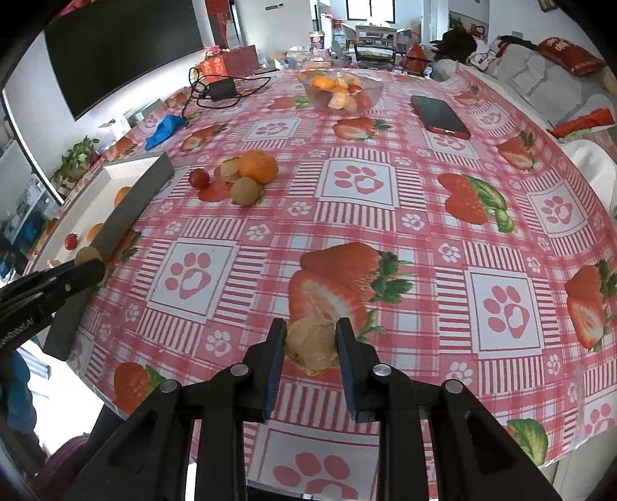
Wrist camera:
Operator: Which has more distance from the camera: the red phone at <440, 116> or the surface at <419, 389>?
Robot: The red phone at <440, 116>
Operator: If you measured straight from the red phone at <440, 116> to the bench at <386, 239> with a ruler, what would you get? Answer in cm.
Robot: Roughly 29.0 cm
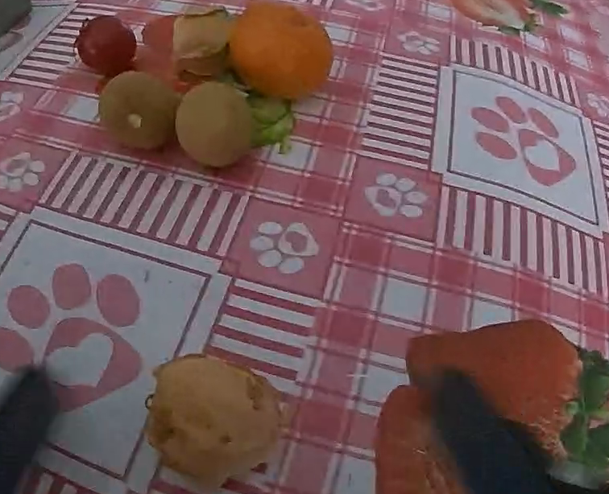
Operator: Which has more distance from the camera: the surface at <329, 261> or the lumpy yellowish husked fruit at <216, 430>?
Robot: The surface at <329, 261>
Operator: If you measured straight from the lumpy yellowish husked fruit at <216, 430> to the dark red round fruit at <107, 44> with a ruler, what would you get? Answer in cm.
Robot: Roughly 15.0 cm
